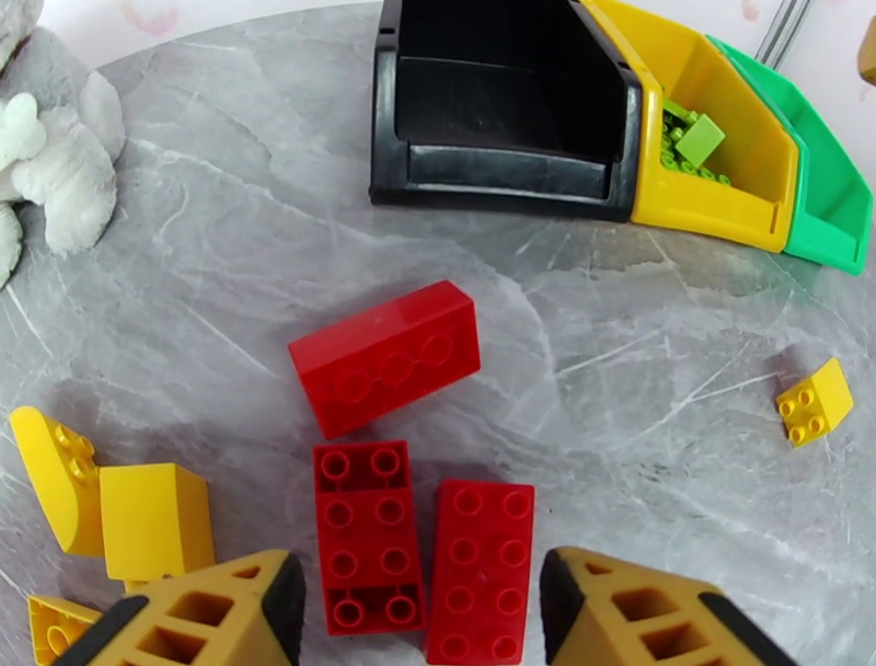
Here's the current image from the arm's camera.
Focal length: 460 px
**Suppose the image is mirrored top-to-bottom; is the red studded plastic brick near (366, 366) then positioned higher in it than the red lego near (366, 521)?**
no

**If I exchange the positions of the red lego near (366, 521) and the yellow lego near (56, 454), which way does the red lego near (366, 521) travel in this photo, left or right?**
left

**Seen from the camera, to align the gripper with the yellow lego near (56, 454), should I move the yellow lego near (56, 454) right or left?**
right

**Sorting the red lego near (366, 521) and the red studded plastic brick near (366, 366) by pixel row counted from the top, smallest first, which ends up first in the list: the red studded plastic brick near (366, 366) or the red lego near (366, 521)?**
the red studded plastic brick

